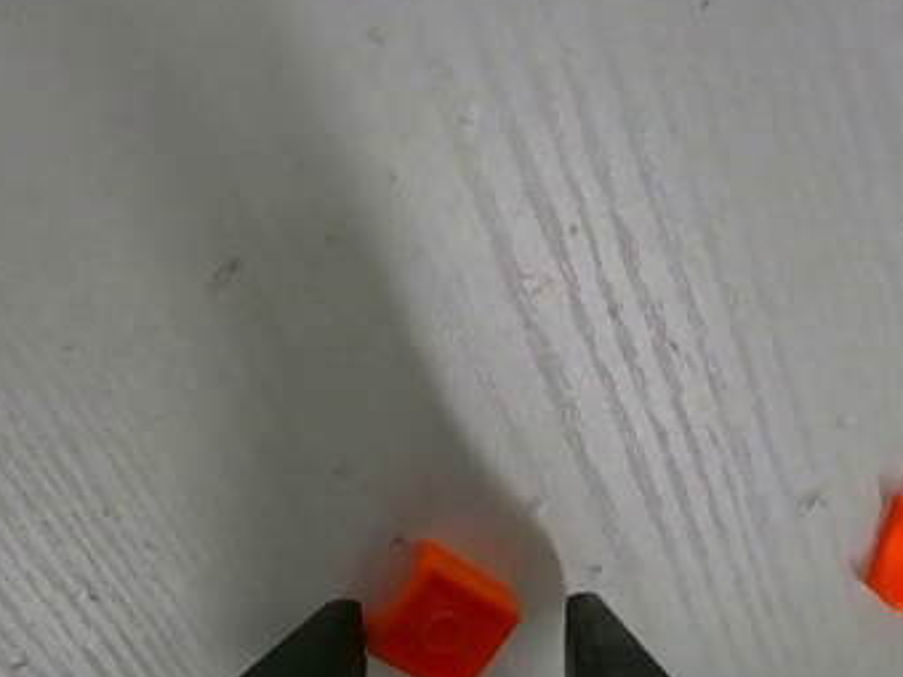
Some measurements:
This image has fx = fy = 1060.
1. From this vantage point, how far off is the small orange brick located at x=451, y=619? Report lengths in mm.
Maybe 146 mm.
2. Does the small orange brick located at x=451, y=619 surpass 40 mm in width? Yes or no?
no
